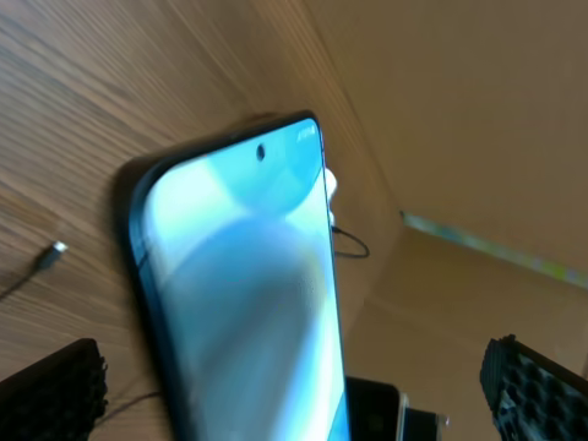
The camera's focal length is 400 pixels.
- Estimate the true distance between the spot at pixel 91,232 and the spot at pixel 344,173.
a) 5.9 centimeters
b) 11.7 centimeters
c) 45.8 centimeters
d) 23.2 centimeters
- c) 45.8 centimeters
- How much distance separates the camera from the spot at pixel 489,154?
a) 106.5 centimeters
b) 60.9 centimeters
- b) 60.9 centimeters
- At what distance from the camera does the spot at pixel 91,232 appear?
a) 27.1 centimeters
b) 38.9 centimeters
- b) 38.9 centimeters
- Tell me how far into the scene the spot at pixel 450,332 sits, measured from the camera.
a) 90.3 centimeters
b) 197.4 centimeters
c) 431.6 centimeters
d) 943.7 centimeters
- a) 90.3 centimeters
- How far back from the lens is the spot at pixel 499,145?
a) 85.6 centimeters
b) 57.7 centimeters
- b) 57.7 centimeters
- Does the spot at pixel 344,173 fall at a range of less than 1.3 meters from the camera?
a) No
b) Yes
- b) Yes
